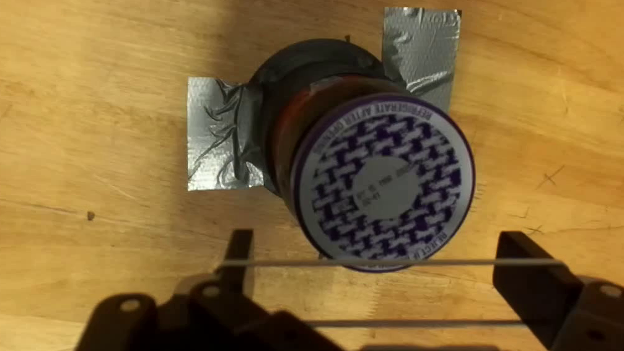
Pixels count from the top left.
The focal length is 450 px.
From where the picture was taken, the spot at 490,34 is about 293 millimetres away.
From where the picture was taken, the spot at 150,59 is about 267 millimetres away.
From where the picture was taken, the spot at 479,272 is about 341 millimetres away.
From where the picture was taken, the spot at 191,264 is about 307 millimetres away.
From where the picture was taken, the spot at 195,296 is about 111 millimetres away.
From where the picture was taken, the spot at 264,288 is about 320 millimetres away.
